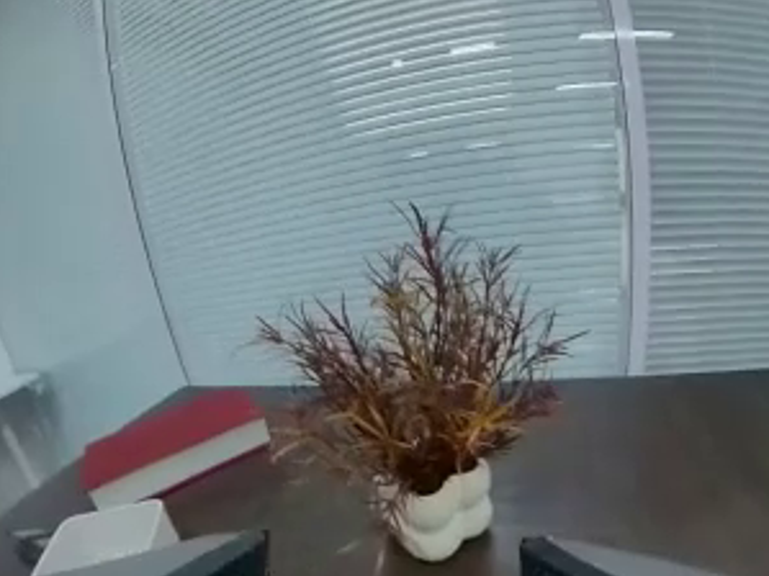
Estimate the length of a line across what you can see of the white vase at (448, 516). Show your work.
True size ~ 8.7 cm
Endpoints: (397, 540), (489, 499)
Apparent size = sqrt((489 - 397)**2 + (540 - 499)**2) = 101 px
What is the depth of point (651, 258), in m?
0.601
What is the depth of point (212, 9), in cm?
60.7
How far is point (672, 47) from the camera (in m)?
0.451
